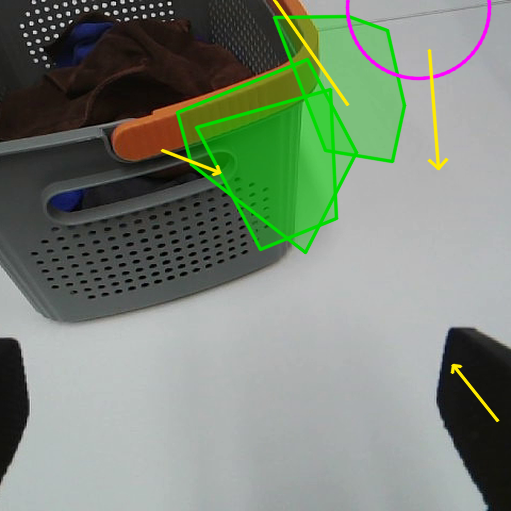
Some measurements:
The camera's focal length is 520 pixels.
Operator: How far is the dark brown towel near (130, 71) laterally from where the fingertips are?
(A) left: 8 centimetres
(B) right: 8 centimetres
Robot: (A) left: 8 centimetres
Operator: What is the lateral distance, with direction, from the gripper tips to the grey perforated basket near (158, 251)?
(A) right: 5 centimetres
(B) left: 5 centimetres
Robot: (B) left: 5 centimetres
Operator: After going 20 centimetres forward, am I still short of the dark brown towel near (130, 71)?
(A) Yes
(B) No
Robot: (A) Yes
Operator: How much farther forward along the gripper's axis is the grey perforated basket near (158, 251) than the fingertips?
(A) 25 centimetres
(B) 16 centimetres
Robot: (A) 25 centimetres
